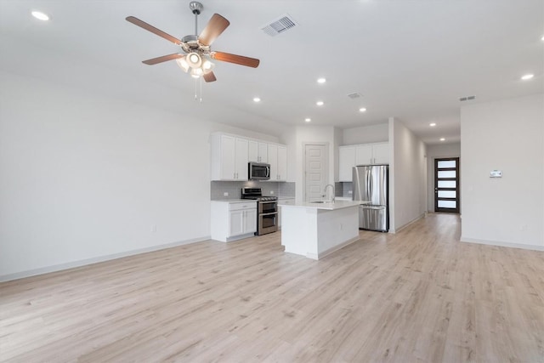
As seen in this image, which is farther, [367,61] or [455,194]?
[455,194]

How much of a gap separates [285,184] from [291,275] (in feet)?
14.2

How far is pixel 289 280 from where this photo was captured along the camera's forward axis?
3338mm

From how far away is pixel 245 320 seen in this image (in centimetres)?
238

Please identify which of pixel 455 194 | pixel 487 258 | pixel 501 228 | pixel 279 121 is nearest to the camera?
pixel 487 258

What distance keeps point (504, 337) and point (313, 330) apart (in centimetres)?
157

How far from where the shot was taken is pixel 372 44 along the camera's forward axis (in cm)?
307

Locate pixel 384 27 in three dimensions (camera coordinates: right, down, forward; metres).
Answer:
(1.20, -1.64, 2.72)

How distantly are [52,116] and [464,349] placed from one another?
5.46m

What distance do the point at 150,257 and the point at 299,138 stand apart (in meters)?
4.93

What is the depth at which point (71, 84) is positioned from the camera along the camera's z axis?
3828 mm

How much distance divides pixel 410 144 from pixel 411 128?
0.51 metres

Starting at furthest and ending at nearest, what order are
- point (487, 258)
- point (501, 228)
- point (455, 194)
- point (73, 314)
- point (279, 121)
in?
1. point (455, 194)
2. point (279, 121)
3. point (501, 228)
4. point (487, 258)
5. point (73, 314)

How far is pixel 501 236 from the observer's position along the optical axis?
5.15 m

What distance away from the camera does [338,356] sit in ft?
6.21

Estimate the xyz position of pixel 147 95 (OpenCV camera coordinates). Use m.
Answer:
(-2.19, -1.51, 4.49)

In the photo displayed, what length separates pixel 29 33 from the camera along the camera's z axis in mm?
2826

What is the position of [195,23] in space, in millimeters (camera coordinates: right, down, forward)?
(-744, -1547, 2498)

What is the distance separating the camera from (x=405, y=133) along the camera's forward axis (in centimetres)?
766

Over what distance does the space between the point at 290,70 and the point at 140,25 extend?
225 cm

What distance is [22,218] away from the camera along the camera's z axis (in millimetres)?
3451

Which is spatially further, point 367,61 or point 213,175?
point 213,175

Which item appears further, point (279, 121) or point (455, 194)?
point (455, 194)
